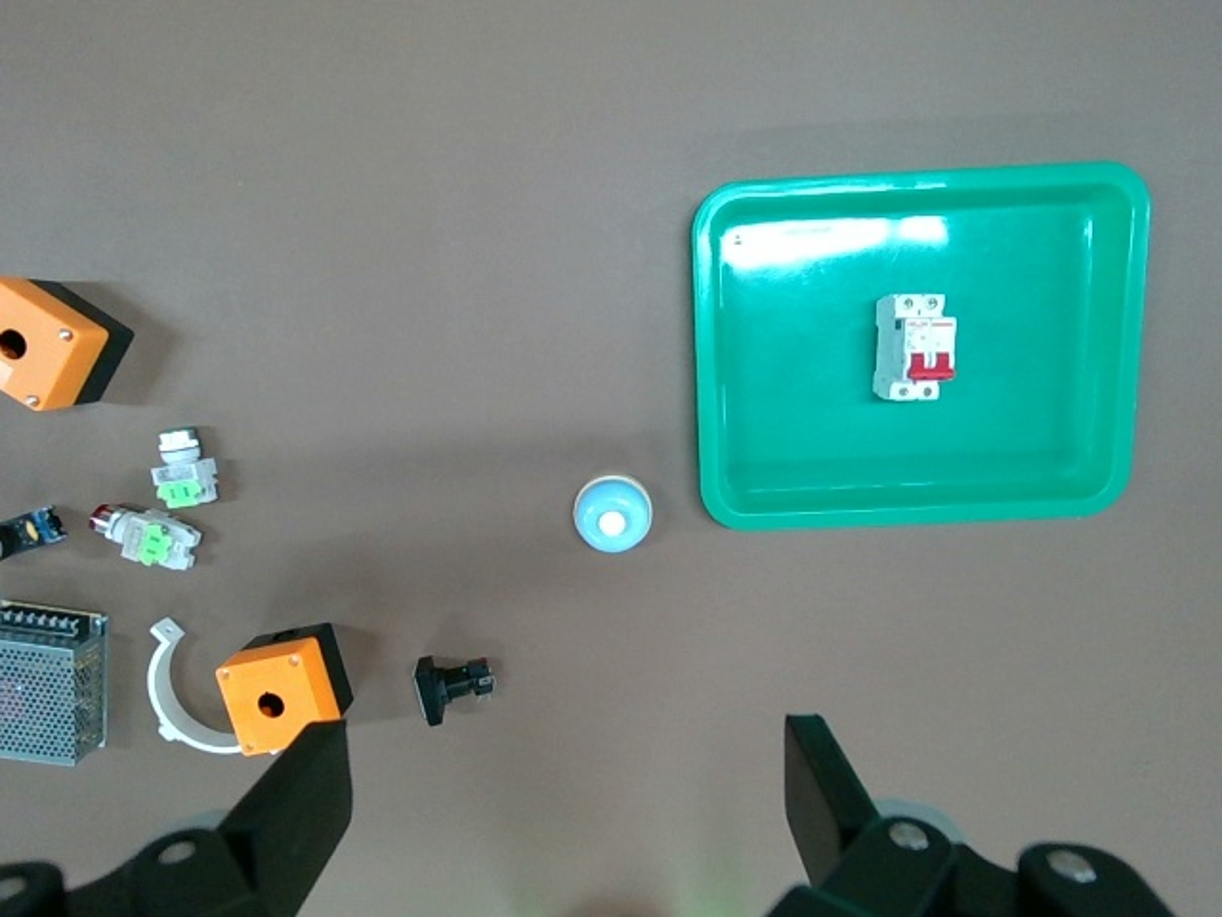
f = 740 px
Question: False or true: the white rectangular circuit breaker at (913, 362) is not larger than the green tray at (1033, 249) in real life?
Answer: true

Question: With col = int(2 * x / width), which index would the white rectangular circuit breaker get, column 1 or column 0?
Answer: column 1

Question: At the same distance, could all of the white rectangular circuit breaker be captured in a frame sized to just contain the green tray at (1033, 249)?
Answer: yes

